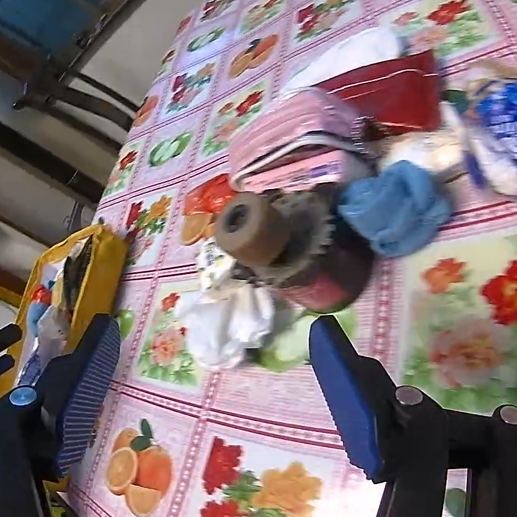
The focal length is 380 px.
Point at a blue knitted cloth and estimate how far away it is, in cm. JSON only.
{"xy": [398, 209], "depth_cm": 17.4}
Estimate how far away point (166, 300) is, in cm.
35.9
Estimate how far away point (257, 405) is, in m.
0.225
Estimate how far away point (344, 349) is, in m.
0.094
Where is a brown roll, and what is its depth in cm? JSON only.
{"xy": [253, 232], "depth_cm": 17.4}
